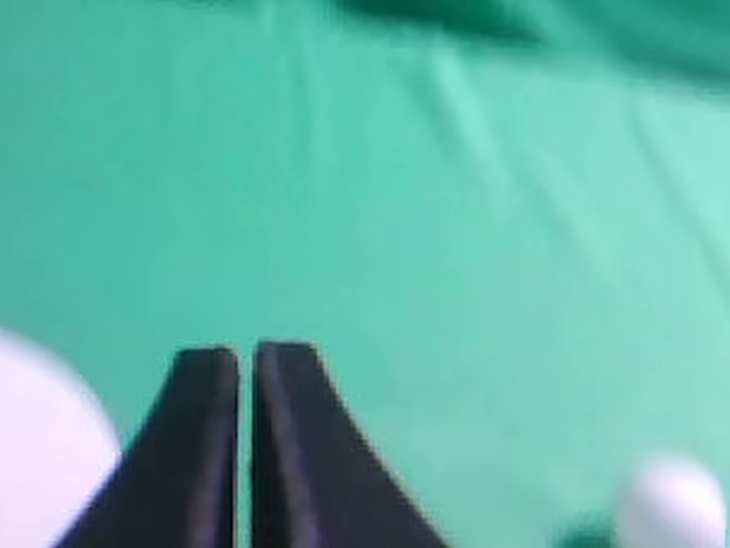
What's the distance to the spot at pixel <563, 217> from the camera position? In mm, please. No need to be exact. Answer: 638 millimetres.
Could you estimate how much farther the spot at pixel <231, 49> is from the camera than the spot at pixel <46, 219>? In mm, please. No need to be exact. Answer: 161 millimetres.
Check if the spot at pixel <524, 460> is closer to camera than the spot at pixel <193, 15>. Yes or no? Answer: Yes.
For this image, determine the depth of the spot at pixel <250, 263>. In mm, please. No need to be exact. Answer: 538 millimetres.
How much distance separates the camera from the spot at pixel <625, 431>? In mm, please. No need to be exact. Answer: 523 millimetres.
